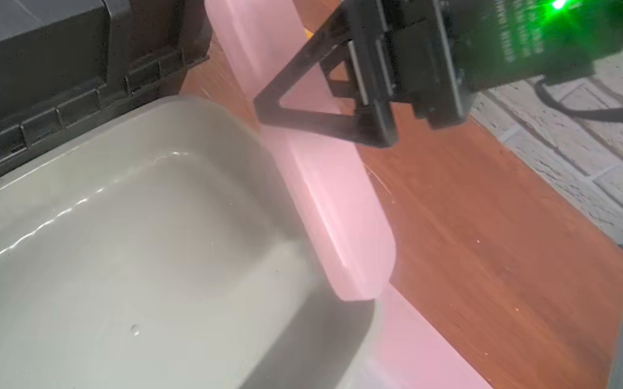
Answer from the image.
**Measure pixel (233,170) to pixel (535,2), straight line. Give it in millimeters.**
I get 253 mm.

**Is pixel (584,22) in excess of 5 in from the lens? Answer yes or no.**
yes

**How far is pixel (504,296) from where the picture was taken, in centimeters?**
Somewhere near 51.9 cm.

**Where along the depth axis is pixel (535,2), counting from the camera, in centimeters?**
20.5 cm from the camera.

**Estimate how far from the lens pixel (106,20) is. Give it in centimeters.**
22.7 cm.

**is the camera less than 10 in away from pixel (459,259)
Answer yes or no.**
no

